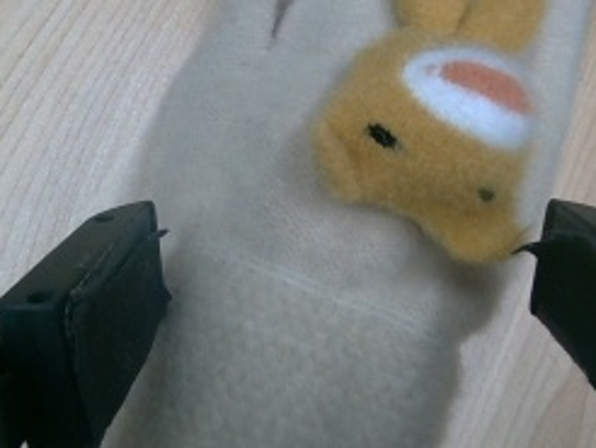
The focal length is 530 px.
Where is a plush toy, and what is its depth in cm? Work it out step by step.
Location: (425, 127)
Endpoints: (336, 89), (534, 109)
Size in the image = sqrt((534 - 336)^2 + (109 - 89)^2) = 199 px
Actual size ≈ 3.5 cm
Distance from the camera = focal length * actual size / size in the image = 530 * 3.5 / 199 = 9.3 cm
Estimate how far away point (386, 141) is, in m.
0.091
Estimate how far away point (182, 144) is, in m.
0.140
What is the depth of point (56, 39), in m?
0.149
